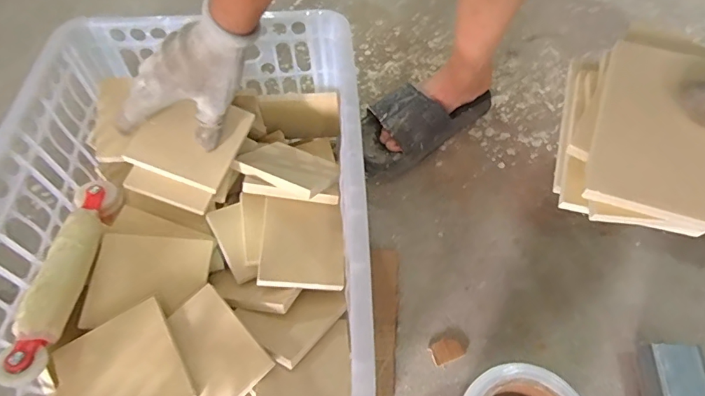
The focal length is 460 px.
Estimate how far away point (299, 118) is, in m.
0.599
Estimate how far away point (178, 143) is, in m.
0.467
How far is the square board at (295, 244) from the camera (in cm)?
45.8
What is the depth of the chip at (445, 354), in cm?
49.7
